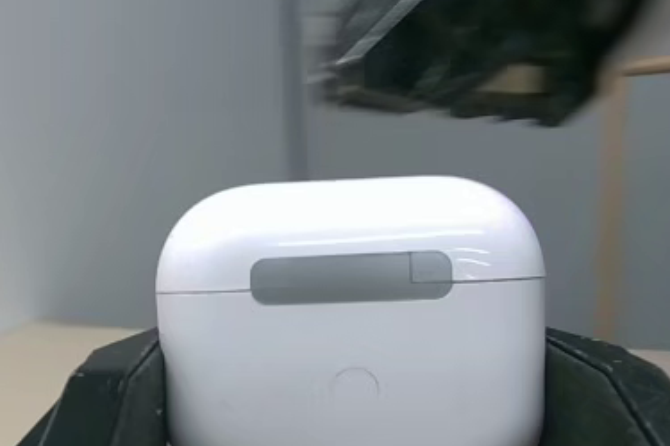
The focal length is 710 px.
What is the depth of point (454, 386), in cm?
8.7
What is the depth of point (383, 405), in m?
0.09
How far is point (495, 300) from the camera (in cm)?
8.6
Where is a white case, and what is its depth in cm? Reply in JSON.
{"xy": [352, 325], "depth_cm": 8.8}
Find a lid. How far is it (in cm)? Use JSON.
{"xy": [340, 236], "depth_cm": 8.6}
